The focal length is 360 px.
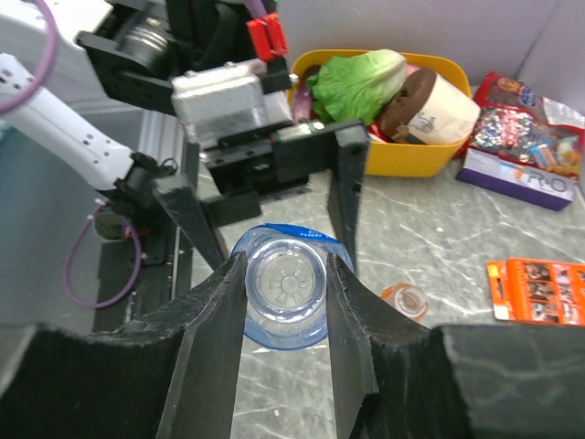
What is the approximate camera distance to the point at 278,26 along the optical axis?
169mm

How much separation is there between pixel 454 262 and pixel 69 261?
0.66 metres

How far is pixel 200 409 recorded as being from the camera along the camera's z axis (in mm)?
78

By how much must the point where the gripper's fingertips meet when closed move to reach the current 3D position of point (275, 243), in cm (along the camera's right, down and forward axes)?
(-0.6, -0.6, 1.8)

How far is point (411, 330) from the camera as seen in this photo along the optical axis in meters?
0.07

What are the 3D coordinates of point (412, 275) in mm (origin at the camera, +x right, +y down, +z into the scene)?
(188, 97, 594)

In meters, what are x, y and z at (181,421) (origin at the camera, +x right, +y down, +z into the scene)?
(-0.024, 0.041, 0.071)

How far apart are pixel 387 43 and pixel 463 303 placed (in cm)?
50.6

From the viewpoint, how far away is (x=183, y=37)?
0.833 feet

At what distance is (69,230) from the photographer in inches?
25.34

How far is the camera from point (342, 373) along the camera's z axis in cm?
8.6

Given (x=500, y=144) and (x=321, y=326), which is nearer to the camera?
(x=321, y=326)

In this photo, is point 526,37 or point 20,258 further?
point 526,37

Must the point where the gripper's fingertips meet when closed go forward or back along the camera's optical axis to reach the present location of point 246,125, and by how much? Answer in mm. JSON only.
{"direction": "forward", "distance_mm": 27}

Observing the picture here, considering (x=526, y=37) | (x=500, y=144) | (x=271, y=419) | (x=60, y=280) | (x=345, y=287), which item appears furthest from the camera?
(x=526, y=37)

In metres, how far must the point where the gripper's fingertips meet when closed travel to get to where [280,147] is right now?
0.10

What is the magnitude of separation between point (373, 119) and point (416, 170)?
120mm

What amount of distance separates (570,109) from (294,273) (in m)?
0.76

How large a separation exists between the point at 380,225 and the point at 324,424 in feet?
1.07

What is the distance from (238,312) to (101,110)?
0.81 meters

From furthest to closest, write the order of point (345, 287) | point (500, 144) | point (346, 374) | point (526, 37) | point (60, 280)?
point (526, 37)
point (500, 144)
point (60, 280)
point (345, 287)
point (346, 374)

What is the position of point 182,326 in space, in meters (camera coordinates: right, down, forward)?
(-0.025, 0.023, 0.075)

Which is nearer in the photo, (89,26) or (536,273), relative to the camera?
(89,26)

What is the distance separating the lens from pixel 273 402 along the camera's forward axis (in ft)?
1.69

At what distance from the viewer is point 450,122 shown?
0.55m

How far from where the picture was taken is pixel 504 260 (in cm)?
60.2

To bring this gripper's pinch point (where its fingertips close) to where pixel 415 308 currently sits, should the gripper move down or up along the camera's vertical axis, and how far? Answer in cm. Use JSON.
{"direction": "down", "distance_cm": 7.4}
